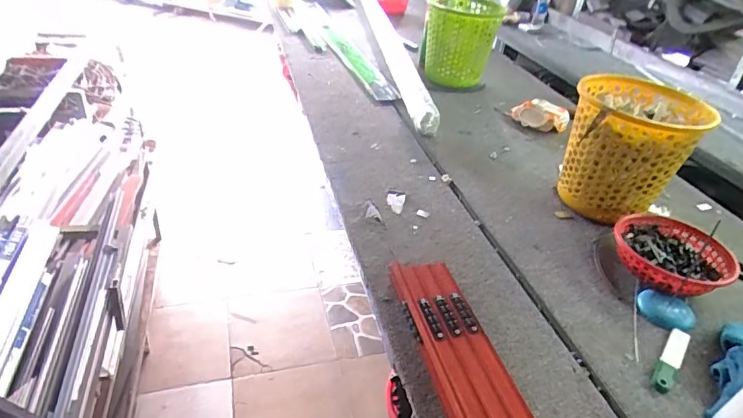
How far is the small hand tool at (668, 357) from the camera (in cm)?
70.0
